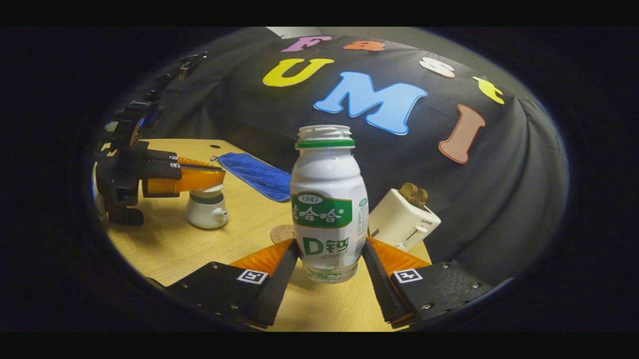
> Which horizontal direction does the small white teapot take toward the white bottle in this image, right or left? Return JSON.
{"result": "right"}
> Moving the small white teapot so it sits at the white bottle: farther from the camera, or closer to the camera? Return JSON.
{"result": "closer"}
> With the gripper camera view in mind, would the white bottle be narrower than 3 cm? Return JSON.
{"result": false}
